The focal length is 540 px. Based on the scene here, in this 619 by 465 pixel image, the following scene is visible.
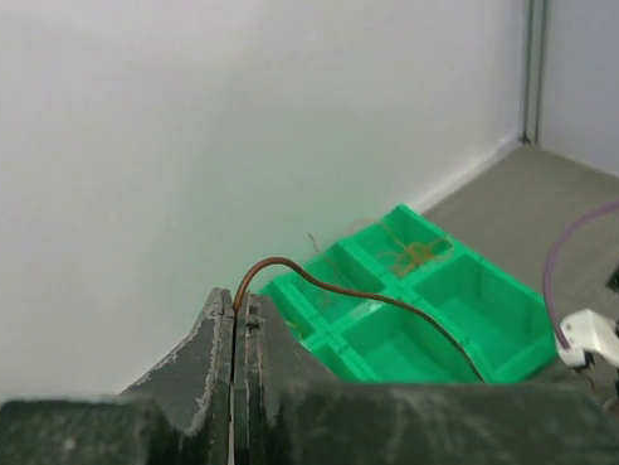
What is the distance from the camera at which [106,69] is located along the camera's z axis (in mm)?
607

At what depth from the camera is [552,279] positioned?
0.843 m

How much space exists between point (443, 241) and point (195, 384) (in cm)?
79.4

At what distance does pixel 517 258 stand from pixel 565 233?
0.081 meters

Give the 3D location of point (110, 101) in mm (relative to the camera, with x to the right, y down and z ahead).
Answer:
(-238, -156, 625)

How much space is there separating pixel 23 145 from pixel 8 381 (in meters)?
0.338

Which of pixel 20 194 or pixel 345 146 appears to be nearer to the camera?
pixel 20 194

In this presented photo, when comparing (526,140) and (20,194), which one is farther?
(526,140)

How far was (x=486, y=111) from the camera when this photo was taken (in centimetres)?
103.8

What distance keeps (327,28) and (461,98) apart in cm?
33.2

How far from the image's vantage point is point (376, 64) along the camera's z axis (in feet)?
2.750

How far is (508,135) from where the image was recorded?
1.115m

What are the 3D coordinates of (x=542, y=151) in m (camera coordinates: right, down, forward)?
(0.436, -0.152, 1.071)

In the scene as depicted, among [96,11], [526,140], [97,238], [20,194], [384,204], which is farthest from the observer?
[526,140]

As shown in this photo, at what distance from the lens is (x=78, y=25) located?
0.569 meters

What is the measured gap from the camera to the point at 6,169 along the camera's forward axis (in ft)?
1.932

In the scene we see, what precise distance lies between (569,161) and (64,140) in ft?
2.840

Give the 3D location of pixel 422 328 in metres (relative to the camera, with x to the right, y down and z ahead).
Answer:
(0.154, 0.133, 0.778)

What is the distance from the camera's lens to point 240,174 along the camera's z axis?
782 millimetres

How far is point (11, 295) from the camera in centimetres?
65.8

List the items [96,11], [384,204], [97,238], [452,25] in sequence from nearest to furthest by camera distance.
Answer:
[96,11] < [97,238] < [452,25] < [384,204]

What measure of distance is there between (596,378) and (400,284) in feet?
0.869

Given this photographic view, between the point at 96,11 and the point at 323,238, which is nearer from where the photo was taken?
the point at 96,11
